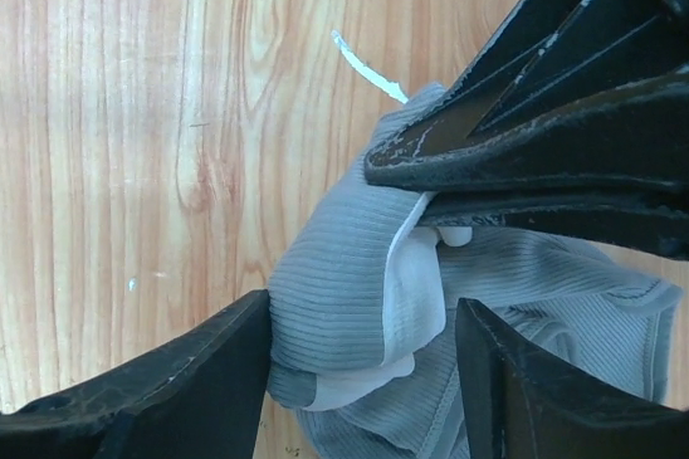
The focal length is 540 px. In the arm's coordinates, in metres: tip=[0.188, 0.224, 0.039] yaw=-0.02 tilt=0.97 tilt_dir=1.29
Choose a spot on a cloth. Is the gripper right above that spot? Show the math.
Cloth: at (369, 283)
Where the gripper would land: (362, 307)
Offset right in the picture ≈ -0.003 m
Offset up in the picture ≈ 0.007 m
Picture right, in the arm's axes = (cos(yaw), sin(yaw)) = (cos(-0.02), sin(-0.02)) = (1.000, -0.020)
Picture up, in the arm's axes = (-sin(yaw), cos(yaw)) = (0.020, 1.000)
Move = offset right × picture right + offset up × picture up = -0.003 × (1.000, -0.020) + 0.007 × (0.020, 1.000) = (-0.003, 0.007) m
New position = tip + move = (0.188, 0.224) + (-0.003, 0.007) = (0.185, 0.231) m
Distance to move = √((-0.003)² + 0.007²) = 0.008 m
Lined up (within 0.02 m)? 0.008 < 0.02, so yes
